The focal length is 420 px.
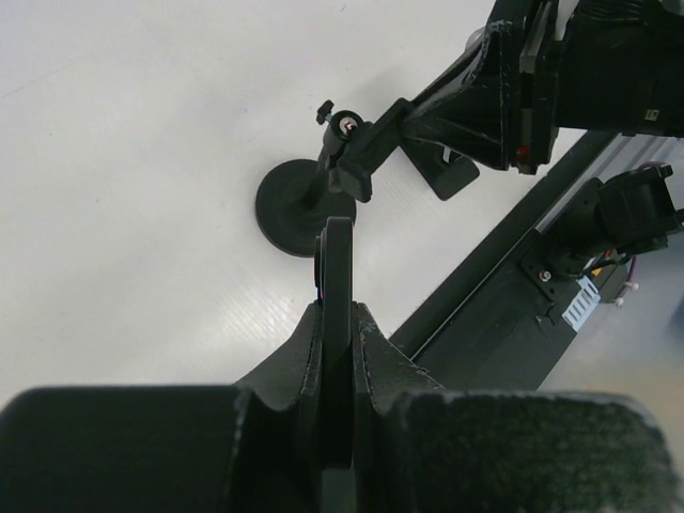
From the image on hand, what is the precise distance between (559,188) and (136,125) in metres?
0.534

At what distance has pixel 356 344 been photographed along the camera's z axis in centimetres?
10.3

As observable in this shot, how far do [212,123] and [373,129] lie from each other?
0.810 feet

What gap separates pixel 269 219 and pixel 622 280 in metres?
0.474

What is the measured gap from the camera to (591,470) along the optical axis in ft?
0.100

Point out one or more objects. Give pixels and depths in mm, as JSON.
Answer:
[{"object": "phone", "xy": [337, 262], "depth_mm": 119}]

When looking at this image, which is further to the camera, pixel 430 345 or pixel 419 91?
pixel 419 91

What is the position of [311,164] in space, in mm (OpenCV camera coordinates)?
(-37, -111, 471)

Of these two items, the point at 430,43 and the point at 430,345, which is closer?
the point at 430,345

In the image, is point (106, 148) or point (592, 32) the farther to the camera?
point (106, 148)

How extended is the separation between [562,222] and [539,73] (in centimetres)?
39.5

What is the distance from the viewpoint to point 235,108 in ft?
1.539

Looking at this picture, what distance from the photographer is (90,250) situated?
15.65 inches

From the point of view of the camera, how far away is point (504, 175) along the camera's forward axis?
0.551 metres

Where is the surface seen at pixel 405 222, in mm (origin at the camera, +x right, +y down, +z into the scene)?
(72, -48, 496)

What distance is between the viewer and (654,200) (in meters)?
0.416

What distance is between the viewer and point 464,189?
1.736 feet

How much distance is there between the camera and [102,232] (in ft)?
1.324
